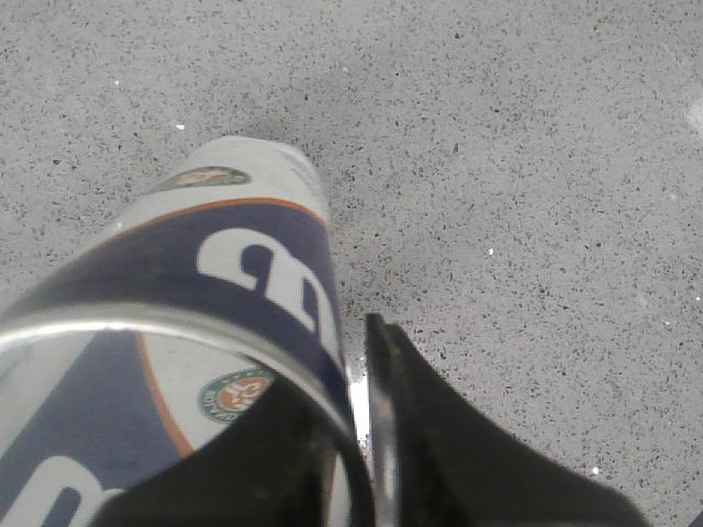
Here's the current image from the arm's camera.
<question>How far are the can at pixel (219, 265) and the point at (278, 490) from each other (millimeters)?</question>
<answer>Roughly 50 millimeters.</answer>
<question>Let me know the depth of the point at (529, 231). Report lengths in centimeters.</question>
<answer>About 30.9 centimeters.</answer>
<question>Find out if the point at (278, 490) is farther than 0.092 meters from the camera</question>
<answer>nope</answer>
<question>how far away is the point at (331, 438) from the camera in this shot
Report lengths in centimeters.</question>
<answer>Roughly 8.8 centimeters.</answer>
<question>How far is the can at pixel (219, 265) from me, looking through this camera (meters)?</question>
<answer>Around 0.101 meters.</answer>
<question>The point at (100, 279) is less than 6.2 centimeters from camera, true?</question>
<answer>nope</answer>
